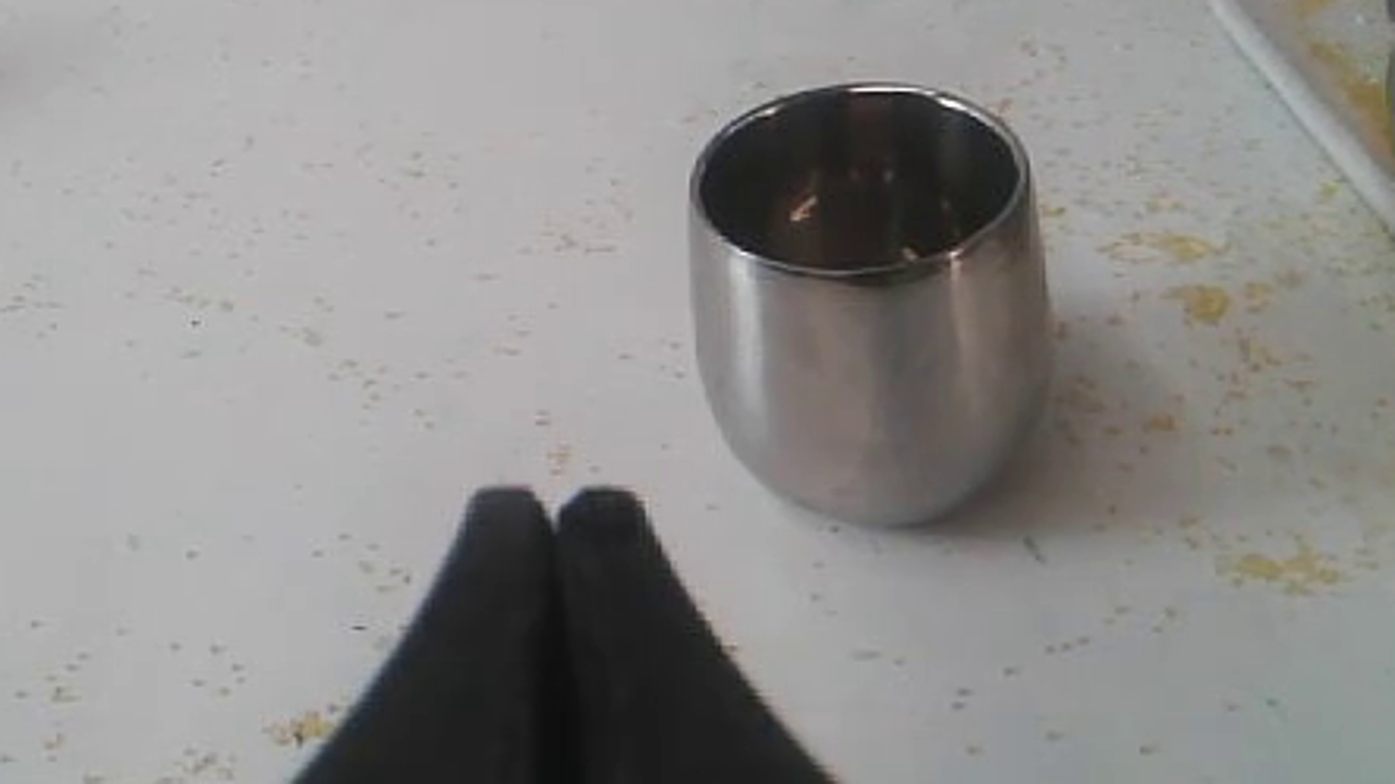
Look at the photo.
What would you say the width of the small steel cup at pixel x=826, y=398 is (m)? approximately 0.067 meters
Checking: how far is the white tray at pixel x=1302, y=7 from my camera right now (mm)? approximately 461 millimeters
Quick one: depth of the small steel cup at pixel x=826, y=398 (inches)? approximately 11.7 inches
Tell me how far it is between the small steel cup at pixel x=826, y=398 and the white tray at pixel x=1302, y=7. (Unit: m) approximately 0.254 meters
